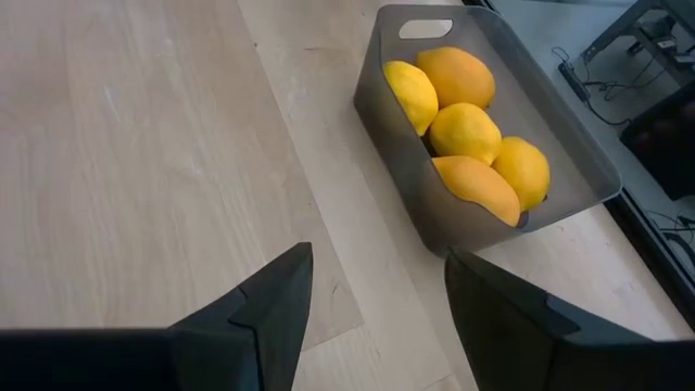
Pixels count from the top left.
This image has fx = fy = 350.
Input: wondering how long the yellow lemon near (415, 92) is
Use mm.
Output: The overall length of the yellow lemon near (415, 92) works out to 55 millimeters.
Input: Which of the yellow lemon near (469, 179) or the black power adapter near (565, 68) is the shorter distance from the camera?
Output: Checking the yellow lemon near (469, 179) against the black power adapter near (565, 68), the one with less depth is the yellow lemon.
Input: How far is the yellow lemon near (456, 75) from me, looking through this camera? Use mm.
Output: The scene depth at the yellow lemon near (456, 75) is 297 millimeters.
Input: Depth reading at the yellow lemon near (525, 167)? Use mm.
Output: The distance from the camera to the yellow lemon near (525, 167) is 274 millimeters.
